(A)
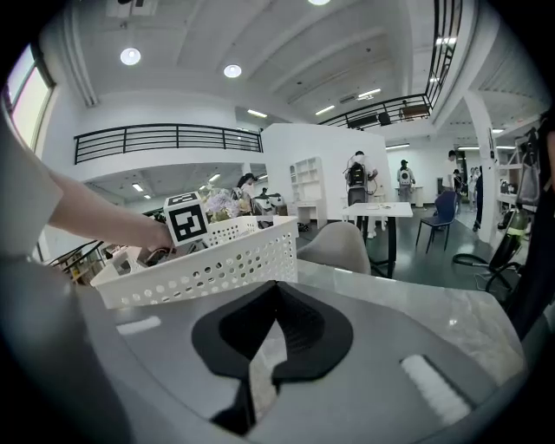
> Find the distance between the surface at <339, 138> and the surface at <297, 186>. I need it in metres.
1.79
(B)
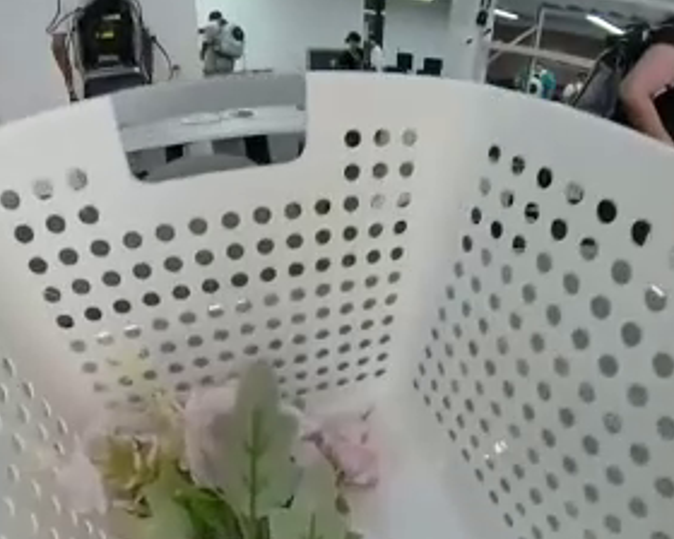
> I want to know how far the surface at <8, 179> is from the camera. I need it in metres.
0.12
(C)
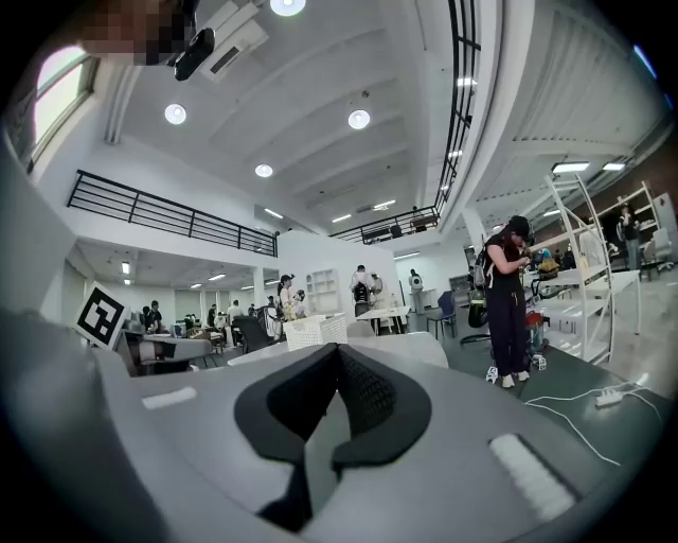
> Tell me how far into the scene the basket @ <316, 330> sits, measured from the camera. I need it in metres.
0.73
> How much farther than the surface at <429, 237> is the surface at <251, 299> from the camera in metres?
2.69
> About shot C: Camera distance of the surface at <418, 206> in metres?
7.85
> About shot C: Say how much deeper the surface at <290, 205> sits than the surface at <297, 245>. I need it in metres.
1.75
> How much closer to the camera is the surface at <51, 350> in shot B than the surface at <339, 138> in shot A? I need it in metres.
2.65
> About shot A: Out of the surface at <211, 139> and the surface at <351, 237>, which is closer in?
surface at <351, 237>
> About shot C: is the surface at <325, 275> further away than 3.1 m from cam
Yes
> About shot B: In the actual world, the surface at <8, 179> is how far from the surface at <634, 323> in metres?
0.24
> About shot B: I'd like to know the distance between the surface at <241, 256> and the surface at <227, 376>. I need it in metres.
0.08
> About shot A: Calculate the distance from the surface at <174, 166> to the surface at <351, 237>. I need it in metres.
4.57
